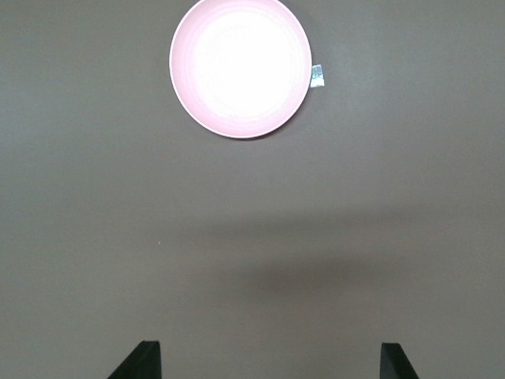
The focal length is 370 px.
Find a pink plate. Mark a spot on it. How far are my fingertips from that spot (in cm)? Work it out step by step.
Where the fingertips would meet: pixel (272, 350), depth ≈ 16.4 cm
Pink plate: pixel (239, 63), depth ≈ 52.9 cm
Forward = object depth − fingertip depth = 52.9 − 16.4 = 36.5 cm
Right of the fingertips ≈ -6.9 cm
Down from the fingertips ≈ -27.0 cm
Distance = √(forward² + right² + down²) = √(36.5² + (-6.9)² + (-27.0)²) = 45.9 cm
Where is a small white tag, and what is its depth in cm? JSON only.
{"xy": [316, 82], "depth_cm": 53.5}
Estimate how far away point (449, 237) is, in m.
0.571
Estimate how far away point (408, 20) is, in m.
0.515
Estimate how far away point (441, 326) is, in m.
0.598
